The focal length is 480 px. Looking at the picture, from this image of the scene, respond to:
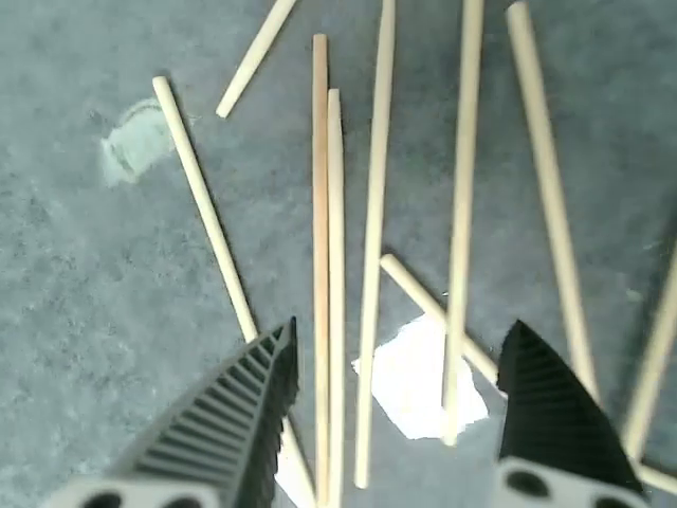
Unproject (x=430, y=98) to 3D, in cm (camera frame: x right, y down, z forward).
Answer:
(3.3, -5.5, 17.0)

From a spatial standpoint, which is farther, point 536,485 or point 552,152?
point 552,152

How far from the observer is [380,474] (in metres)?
0.21

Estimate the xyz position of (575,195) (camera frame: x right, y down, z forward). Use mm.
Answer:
(84, -21, 169)

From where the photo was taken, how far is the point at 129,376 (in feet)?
0.72

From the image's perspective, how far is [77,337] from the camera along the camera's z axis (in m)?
0.22

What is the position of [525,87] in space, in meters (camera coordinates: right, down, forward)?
(0.064, -0.057, 0.164)

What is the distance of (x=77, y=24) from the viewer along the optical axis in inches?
7.37

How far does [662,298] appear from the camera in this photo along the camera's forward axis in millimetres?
172

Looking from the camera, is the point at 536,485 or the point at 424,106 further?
the point at 424,106

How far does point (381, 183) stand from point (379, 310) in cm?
5.0

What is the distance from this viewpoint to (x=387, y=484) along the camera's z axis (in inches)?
8.18

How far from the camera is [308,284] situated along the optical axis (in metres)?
0.19

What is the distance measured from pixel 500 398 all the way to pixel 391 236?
7.8 centimetres

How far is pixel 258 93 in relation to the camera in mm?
181

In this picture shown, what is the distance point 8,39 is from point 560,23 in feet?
0.69

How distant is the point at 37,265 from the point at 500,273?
0.20 metres

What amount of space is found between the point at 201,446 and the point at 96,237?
5.92 inches

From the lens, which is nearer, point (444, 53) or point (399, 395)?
point (444, 53)

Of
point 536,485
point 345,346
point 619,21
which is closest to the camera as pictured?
point 536,485

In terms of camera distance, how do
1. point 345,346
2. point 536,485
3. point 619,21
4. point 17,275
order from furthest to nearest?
point 17,275
point 345,346
point 619,21
point 536,485

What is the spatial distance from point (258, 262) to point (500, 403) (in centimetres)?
11.2

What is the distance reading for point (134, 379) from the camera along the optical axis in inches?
8.60
